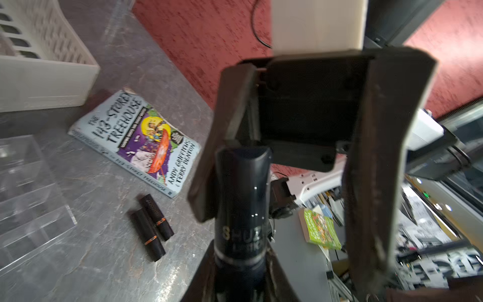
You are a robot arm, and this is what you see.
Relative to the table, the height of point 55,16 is 3 inches.
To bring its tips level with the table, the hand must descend 9 inches.
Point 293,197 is 6 inches above the table.
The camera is 12 inches above the table.
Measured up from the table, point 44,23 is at 2 inches.
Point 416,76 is 13 inches above the table.
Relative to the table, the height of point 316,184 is 9 inches.
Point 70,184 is 0 inches above the table.
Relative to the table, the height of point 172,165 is 1 inch.
